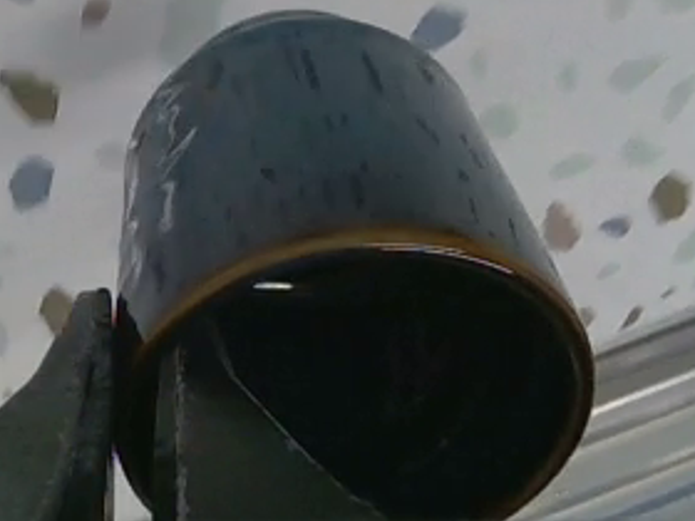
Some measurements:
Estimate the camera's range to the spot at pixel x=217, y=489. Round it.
~0.08 m
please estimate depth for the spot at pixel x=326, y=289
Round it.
~0.17 m
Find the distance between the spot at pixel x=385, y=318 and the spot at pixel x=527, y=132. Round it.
~0.16 m
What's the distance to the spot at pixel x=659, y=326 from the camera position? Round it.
~0.37 m
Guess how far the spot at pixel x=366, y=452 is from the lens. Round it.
~0.16 m
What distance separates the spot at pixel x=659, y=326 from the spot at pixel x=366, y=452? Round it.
~0.24 m
